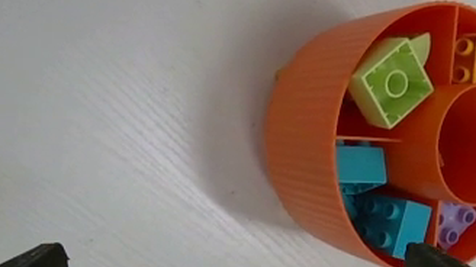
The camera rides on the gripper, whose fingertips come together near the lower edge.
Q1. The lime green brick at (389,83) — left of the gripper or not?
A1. No

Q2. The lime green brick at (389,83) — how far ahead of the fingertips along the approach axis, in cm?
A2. 14.2 centimetres

